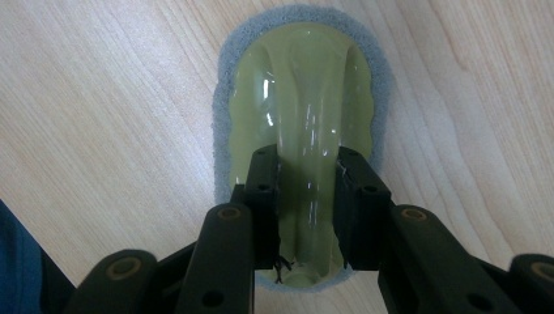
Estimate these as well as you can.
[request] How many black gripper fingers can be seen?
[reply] There are two black gripper fingers.
[request] How far from the camera would you say the spot at (247, 106) is?
[reply] 0.104 m.
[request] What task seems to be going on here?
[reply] The gripper seems to be grasping a scrubbing sponge by its handle.
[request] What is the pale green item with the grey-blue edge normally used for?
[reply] Scrubbing and cleaning surfaces
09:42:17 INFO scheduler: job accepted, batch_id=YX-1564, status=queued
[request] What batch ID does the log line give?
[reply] The batch ID is YX-1564.
[request] Which is closer: the spot at (340, 20), the spot at (290, 268)?
[reply] The spot at (290, 268).
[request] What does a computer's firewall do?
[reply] It filters network traffic to block unwanted connections.
[request] is the spot at (312, 16) behind the spot at (196, 83) depth-wise
True or false?
[reply] False.
[request] Depth of the green-handled scrubbing sponge at (303, 98) from the viewer?
[reply] 0.092 m.
